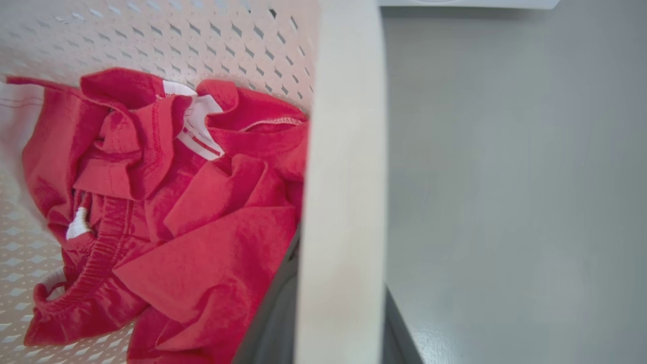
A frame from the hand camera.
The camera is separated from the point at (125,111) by 0.16 metres.
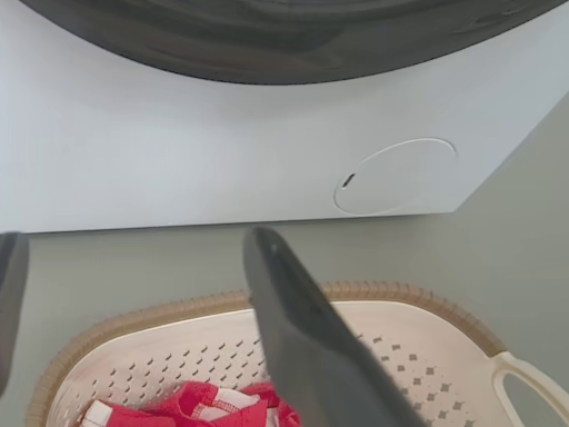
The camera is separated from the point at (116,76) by 0.33 metres.
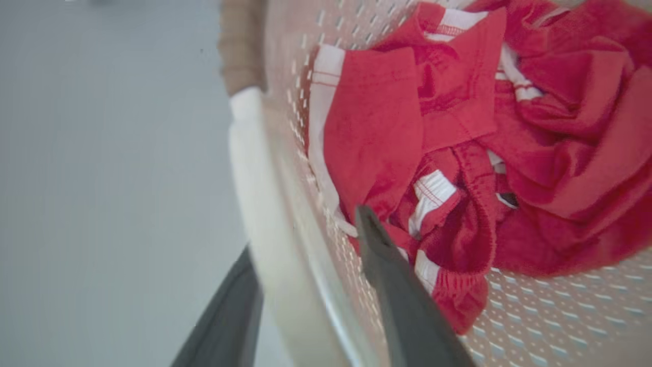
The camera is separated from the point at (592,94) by 0.14 metres.
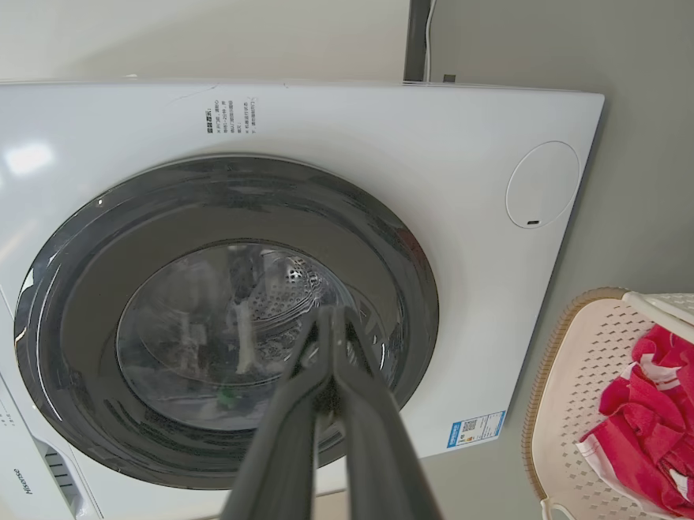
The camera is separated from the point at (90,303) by 0.39 metres.
